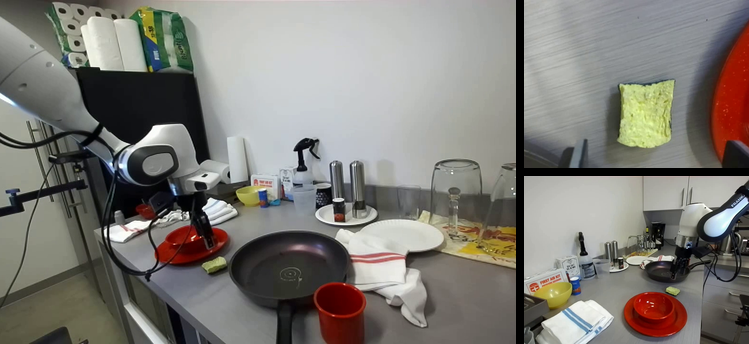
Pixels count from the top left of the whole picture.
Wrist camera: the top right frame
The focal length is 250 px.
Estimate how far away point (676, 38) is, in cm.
22.5
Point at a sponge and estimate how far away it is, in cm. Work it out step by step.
Pixel: (645, 115)
Edge pixels: (644, 147), (646, 84)
Span in the image = √((646 - 644)² + (147 - 84)²) = 63 px
Physical span ≈ 6.4 cm
Depth = focal length × physical span / span in the image = 250 × 6.4 / 63 = 25.4 cm
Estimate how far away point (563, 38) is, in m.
0.22
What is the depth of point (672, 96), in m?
0.23
